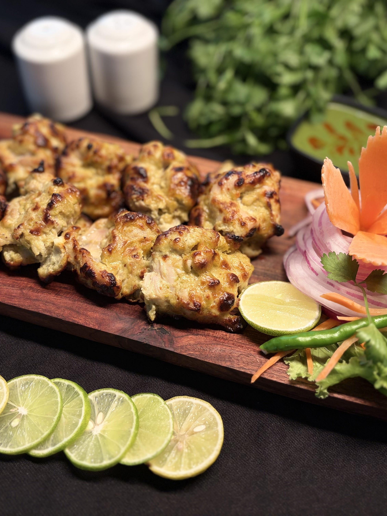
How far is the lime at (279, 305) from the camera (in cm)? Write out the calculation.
Edge pixels: (238, 307), (320, 307)
Physical span: about 4.4 cm
Apparent span = 320 - 238 = 82 px
Focal length: about 520 px
Distance from the camera = focal length * physical span / apparent span = 520 * 4.4 / 82 = 27.9 cm
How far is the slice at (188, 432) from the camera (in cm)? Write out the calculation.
Edge pixels: (200, 399), (176, 479)
Physical span: about 4.5 cm
Apparent span = sqrt((200 - 176)^2 + (479 - 399)^2) = 84 px
Distance from the camera = focal length * physical span / apparent span = 520 * 4.5 / 84 = 27.9 cm
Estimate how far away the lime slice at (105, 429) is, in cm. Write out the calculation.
Edge pixels: (122, 391), (88, 470)
Physical span: about 4.6 cm
Apparent span = sqrt((122 - 88)^2 + (470 - 391)^2) = 86 px
Distance from the camera = focal length * physical span / apparent span = 520 * 4.6 / 86 = 27.8 cm
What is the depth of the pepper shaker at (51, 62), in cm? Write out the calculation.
Edge pixels: (42, 16), (69, 122)
Physical span: about 8.1 cm
Apparent span = sqrt((69 - 42)^2 + (122 - 16)^2) = 109 px
Distance from the camera = focal length * physical span / apparent span = 520 * 8.1 / 109 = 38.6 cm
